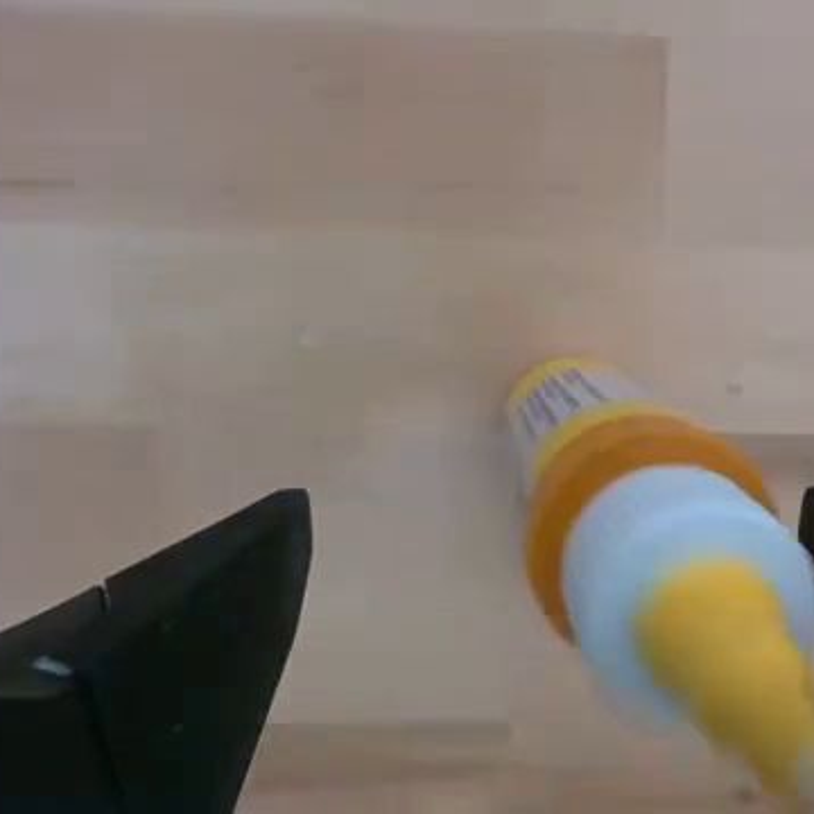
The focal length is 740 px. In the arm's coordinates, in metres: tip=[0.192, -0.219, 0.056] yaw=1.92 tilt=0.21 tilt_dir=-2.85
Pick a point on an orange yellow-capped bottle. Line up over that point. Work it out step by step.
Orange yellow-capped bottle: pixel (672, 573)
Where the gripper would land: (577, 527)
Offset right in the picture ≈ 0.007 m
Offset up in the picture ≈ 0.005 m, ignoring height (the point only appears below the landing spot because of the viewpoint)
Picture right, in the arm's axes = (cos(yaw), sin(yaw)) = (cos(1.92), sin(1.92)) = (-0.342, 0.940)
Picture up, in the arm's axes = (-sin(yaw), cos(yaw)) = (-0.940, -0.342)
Move = offset right × picture right + offset up × picture up = 0.007 × (-0.342, 0.940) + 0.005 × (-0.940, -0.342) = (-0.007, 0.005) m
Target = tip + move = (0.192, -0.219) + (-0.007, 0.005) = (0.185, -0.214) m
Distance to move = √((-0.007)² + 0.005²) = 0.009 m
Lined up before the move (within 0.02 m)? 0.009 < 0.02, so yes
